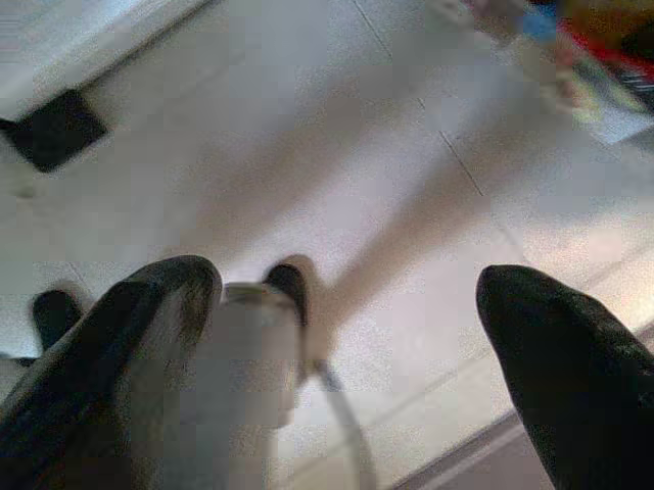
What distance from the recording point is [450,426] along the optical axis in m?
0.63

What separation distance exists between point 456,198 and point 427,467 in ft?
1.37

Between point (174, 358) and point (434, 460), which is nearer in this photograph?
point (174, 358)

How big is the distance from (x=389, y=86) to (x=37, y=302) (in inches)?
24.10

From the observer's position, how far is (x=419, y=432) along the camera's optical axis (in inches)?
24.89

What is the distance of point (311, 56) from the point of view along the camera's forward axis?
59.7cm

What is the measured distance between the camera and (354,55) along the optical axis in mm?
595

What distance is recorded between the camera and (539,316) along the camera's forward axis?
7.6 centimetres

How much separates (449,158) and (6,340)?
0.71 meters

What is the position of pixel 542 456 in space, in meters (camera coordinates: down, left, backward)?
(0.041, -0.041, -0.078)

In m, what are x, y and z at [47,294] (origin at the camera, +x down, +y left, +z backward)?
(0.081, 0.417, -0.613)

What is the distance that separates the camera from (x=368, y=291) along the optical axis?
24.35 inches

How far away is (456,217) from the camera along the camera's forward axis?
2.010 ft

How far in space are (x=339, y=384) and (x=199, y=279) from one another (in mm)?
578

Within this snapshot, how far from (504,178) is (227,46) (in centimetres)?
44.8

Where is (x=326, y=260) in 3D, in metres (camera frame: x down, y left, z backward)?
(0.030, 0.001, -0.615)

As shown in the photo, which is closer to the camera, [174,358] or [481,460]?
[174,358]

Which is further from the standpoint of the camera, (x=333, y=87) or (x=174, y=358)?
(x=333, y=87)

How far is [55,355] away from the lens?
2.44 inches

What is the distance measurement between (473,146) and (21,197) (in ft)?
2.18

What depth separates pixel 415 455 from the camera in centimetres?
63.6
